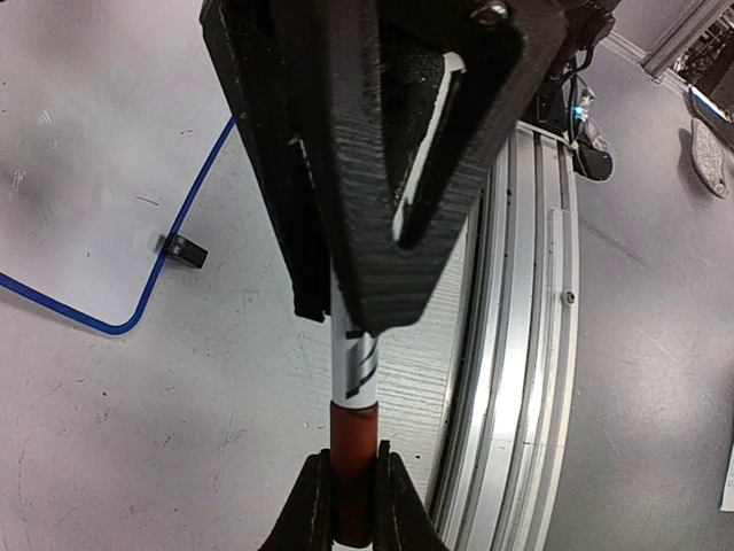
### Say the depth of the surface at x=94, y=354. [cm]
23.3 cm

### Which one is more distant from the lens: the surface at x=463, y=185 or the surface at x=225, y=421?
the surface at x=225, y=421

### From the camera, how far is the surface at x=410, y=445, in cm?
25.3 cm

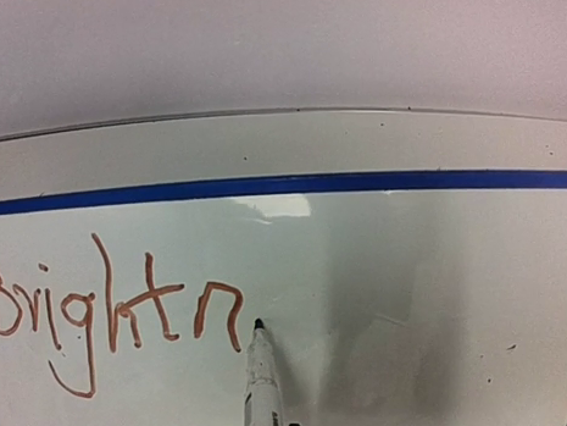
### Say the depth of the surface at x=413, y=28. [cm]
47.7 cm

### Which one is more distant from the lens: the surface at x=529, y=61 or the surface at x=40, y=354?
the surface at x=529, y=61

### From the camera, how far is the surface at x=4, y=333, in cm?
17.2 cm

